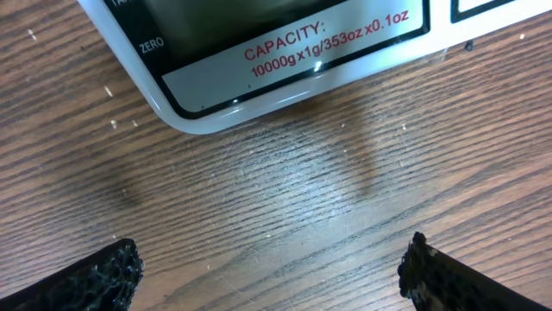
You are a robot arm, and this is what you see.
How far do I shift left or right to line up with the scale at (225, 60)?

1 centimeter left

